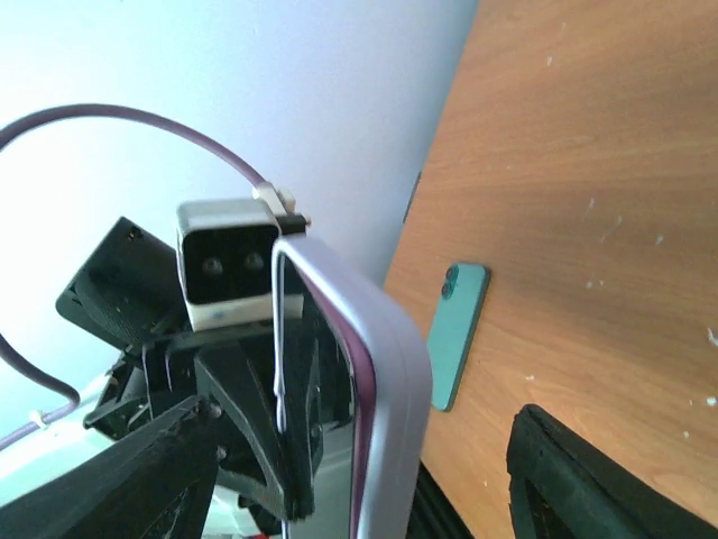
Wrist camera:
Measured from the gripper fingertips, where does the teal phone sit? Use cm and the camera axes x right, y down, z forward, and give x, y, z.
(9.5, 2.3, 34.3)
